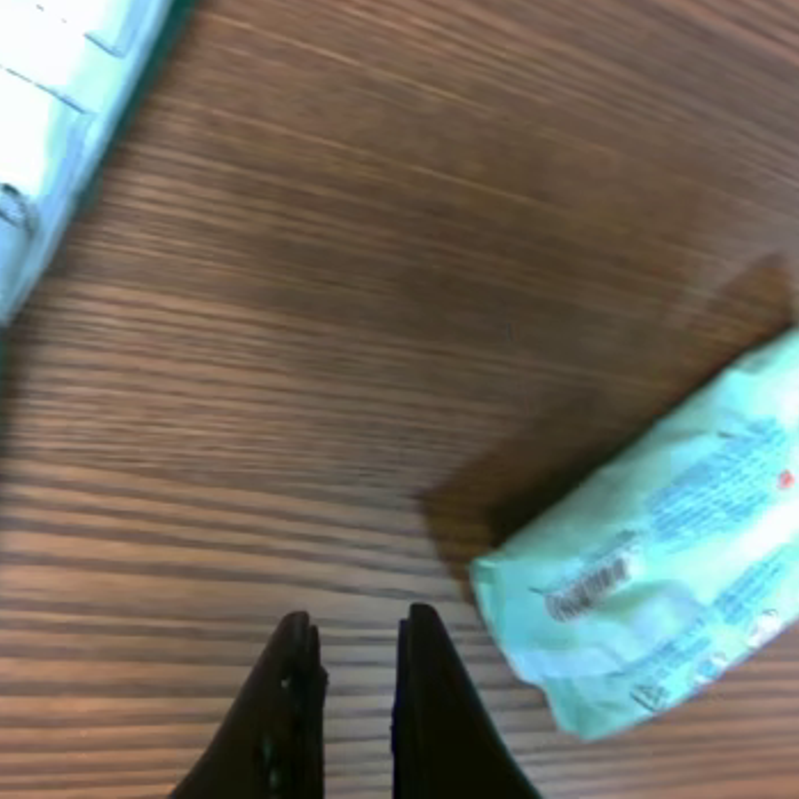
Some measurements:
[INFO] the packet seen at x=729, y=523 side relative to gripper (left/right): Right
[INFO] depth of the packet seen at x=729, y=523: 18.5 cm
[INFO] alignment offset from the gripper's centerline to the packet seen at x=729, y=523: Right by 9.3 cm; down by 3.9 cm
